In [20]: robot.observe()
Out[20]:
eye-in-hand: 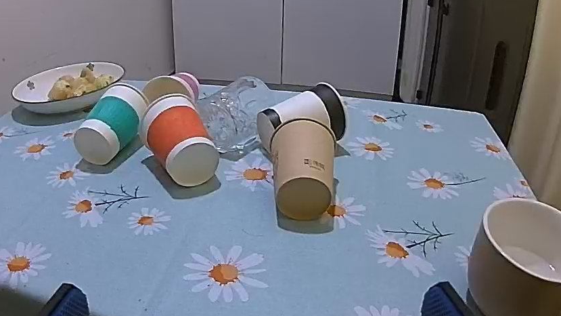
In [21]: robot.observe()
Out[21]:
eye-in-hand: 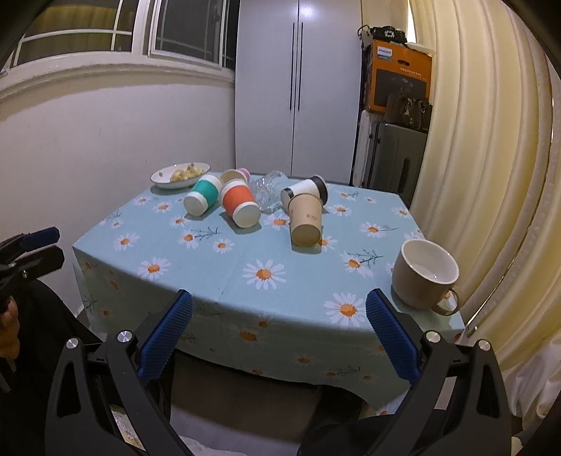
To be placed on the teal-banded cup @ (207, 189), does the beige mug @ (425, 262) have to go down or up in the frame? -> up
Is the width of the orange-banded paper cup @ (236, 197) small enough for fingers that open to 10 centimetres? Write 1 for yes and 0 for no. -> 1
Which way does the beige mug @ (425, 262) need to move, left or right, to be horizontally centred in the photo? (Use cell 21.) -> left
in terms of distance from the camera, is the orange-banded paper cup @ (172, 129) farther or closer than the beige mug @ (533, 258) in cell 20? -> farther
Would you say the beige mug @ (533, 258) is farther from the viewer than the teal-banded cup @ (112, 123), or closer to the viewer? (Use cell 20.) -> closer
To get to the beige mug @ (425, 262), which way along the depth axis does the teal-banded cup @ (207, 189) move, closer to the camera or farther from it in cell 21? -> closer
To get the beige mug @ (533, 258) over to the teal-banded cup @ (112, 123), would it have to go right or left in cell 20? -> left
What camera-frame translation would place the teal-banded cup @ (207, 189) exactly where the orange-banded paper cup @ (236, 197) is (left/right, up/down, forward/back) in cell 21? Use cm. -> 7.8 to the right; 2.8 down; 4.5 back
